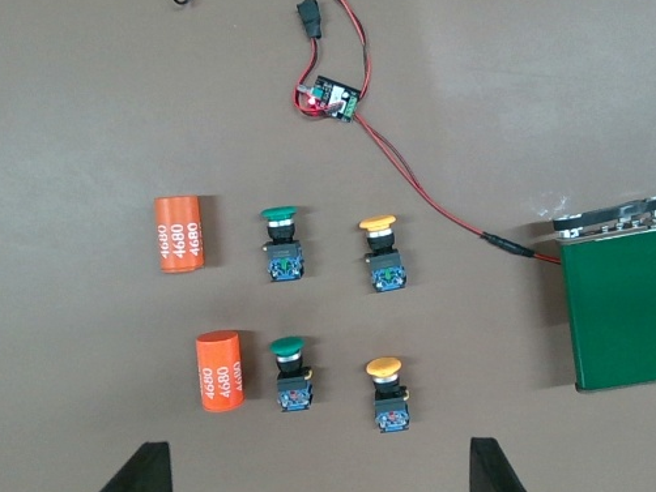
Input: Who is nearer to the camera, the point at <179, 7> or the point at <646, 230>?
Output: The nearer one is the point at <646, 230>.
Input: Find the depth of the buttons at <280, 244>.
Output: Estimated at 55.0 centimetres.
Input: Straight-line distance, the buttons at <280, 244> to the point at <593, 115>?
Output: About 35.7 centimetres apart.
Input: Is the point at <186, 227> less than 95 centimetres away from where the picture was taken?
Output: Yes.
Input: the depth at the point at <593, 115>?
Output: Depth: 51.6 centimetres.
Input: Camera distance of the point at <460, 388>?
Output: Roughly 56.9 centimetres.
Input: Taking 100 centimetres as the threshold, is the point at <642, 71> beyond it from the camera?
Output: No.
